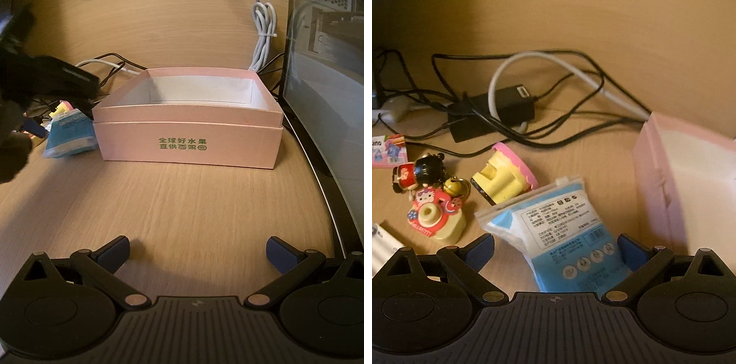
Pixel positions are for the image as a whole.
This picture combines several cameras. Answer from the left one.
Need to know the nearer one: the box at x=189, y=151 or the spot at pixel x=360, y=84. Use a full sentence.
In the depth comparison of the box at x=189, y=151 and the spot at pixel x=360, y=84, the closer one is the spot at pixel x=360, y=84.

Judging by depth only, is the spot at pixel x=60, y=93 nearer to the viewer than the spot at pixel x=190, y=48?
Yep.

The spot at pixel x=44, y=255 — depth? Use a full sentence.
From the look of it, the spot at pixel x=44, y=255 is 73 mm from the camera.

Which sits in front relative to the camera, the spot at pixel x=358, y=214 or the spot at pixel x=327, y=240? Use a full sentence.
Of the spot at pixel x=358, y=214 and the spot at pixel x=327, y=240, nearest the camera position is the spot at pixel x=358, y=214.

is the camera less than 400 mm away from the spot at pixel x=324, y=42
Yep.

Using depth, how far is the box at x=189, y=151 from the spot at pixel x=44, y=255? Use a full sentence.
Measured point to point, the box at x=189, y=151 and the spot at pixel x=44, y=255 are 162 mm apart.

